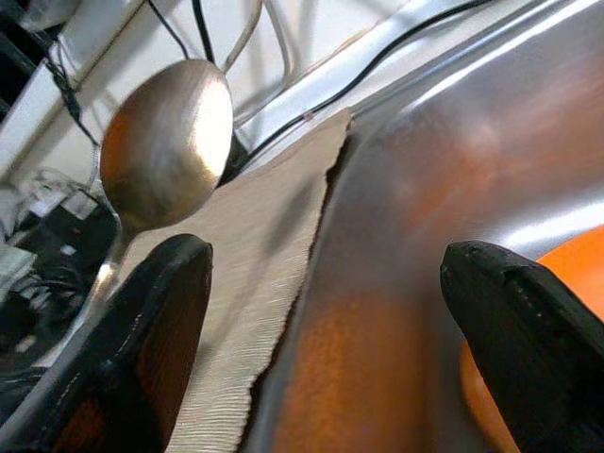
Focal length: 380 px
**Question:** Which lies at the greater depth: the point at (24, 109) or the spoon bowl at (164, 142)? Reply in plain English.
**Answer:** In this photo, of the point at (24, 109) and the spoon bowl at (164, 142), the more distant one is the point at (24, 109).

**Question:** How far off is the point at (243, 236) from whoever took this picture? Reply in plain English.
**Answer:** The distance from the camera to the point at (243, 236) is 30 centimeters.

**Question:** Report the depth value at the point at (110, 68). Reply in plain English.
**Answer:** The camera's distance to the point at (110, 68) comes out to 48 centimeters.

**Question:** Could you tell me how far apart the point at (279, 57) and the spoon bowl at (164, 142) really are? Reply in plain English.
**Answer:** The straight-line distance between the point at (279, 57) and the spoon bowl at (164, 142) is 31 centimeters.

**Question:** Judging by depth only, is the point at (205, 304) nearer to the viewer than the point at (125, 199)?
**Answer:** yes

